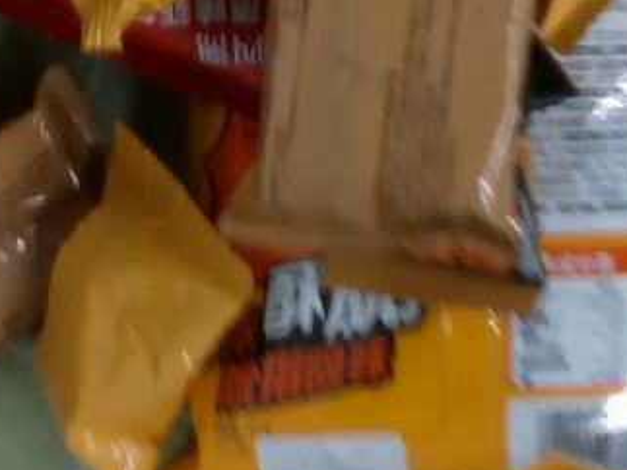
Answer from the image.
<question>What depth would a depth sensor at the camera report for the brown packet near <393, 59>?</question>
<answer>I'd estimate 0.238 m.</answer>
<question>Can you tell how far the spot at pixel <319, 418> is from the camera?</question>
<answer>It's about 0.297 m away.</answer>
<question>Roughly how much farther back than the spot at pixel <373, 68> is the large orange bag near <499, 404>?</question>
<answer>0.059 m.</answer>
